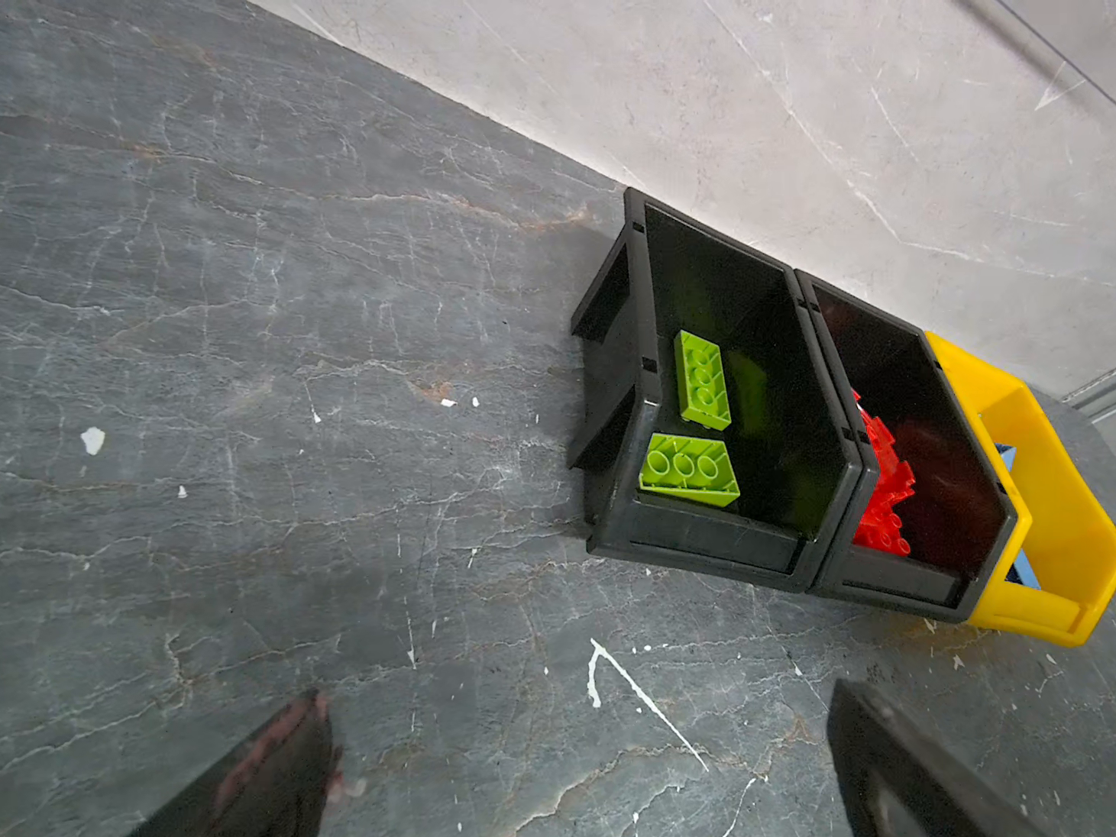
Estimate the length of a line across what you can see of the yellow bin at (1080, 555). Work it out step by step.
Actual size ≈ 18.4 cm
Opposite edges: (1020, 380), (1057, 643)
Apparent size = sqrt((1057 - 1020)^2 + (643 - 380)^2) = 266 px
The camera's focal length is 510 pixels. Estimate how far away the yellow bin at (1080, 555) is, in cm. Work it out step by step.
Depth = focal length * actual size / apparent size = 510 * 18.4 / 266 = 35.3 cm
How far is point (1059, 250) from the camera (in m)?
0.55
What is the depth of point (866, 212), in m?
0.52
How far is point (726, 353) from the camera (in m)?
0.35
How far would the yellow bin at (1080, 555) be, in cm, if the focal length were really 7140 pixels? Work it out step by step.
Depth = focal length * actual size / apparent size = 7140 * 18.4 / 266 = 493.9 cm
